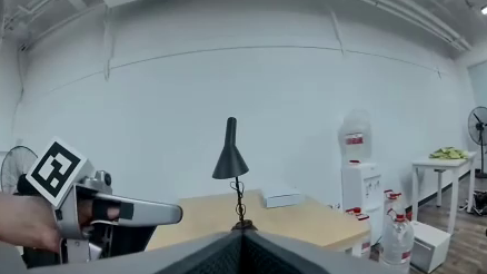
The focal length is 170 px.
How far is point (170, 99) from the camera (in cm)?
143.9
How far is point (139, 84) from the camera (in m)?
1.404
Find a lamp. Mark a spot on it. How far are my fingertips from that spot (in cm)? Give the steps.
Where the fingertips would meet: pixel (236, 230), depth ≈ 10.7 cm
Lamp: pixel (231, 166), depth ≈ 60.8 cm
Forward = object depth - fingertip depth = 60.8 - 10.7 = 50.1 cm
Right of the fingertips ≈ -4.7 cm
Down from the fingertips ≈ 0.2 cm
Straight-line distance = √(forward² + right² + down²) = √(50.1² + (-4.7)² + 0.2²) = 50.3 cm
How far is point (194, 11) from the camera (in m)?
1.484
